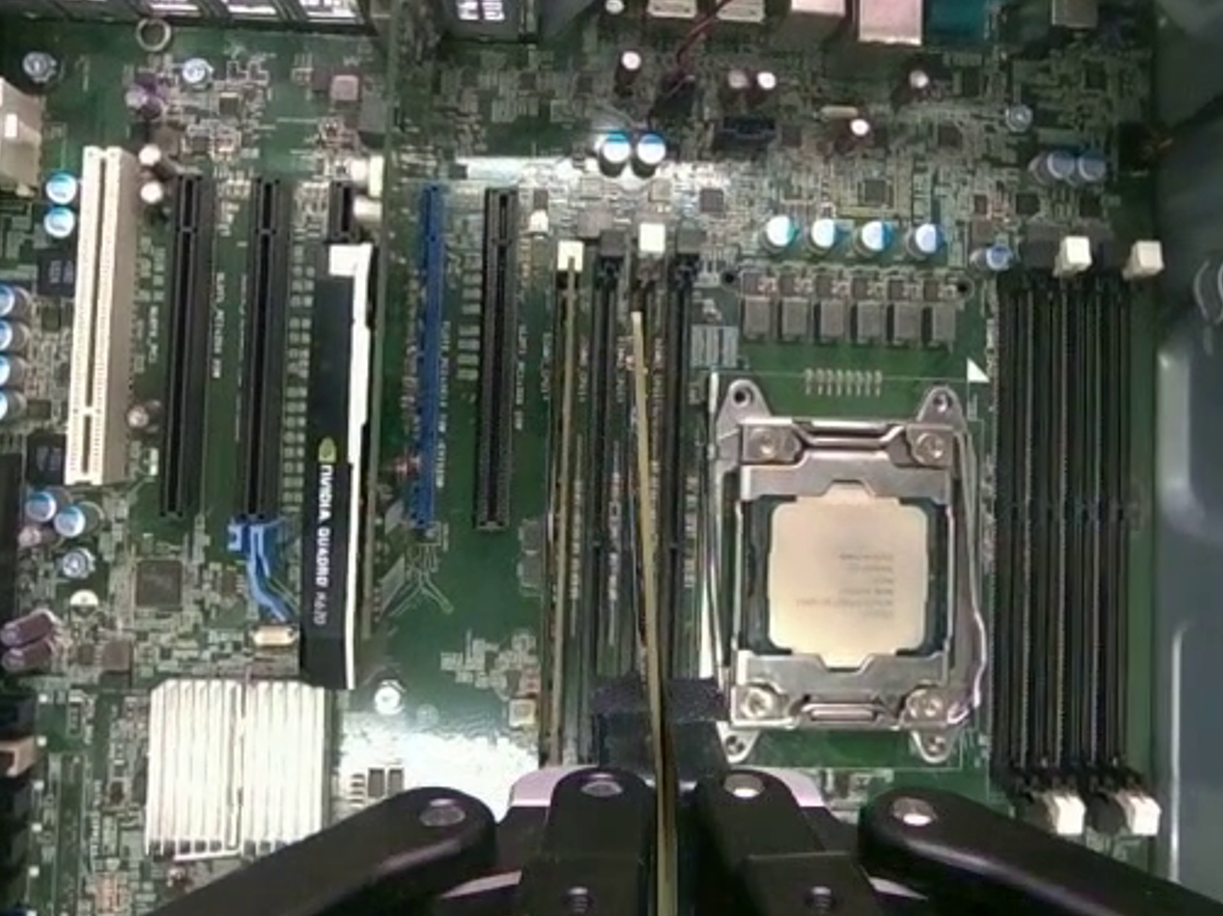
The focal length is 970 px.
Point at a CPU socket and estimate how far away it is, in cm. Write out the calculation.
Location: (841, 571)
Opposite edges: (837, 729), (854, 420)
Apparent size = √((854 − 837)² + (729 − 420)²) = 309 px
True size ≈ 8.3 cm
Depth = focal length × true size ÷ apparent size = 970 × 8.3 ÷ 309 = 26.1 cm
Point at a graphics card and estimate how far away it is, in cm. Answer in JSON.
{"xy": [334, 461], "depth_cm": 19.0}
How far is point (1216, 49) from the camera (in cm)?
24.8
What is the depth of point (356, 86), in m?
0.261
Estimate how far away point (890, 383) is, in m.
0.268
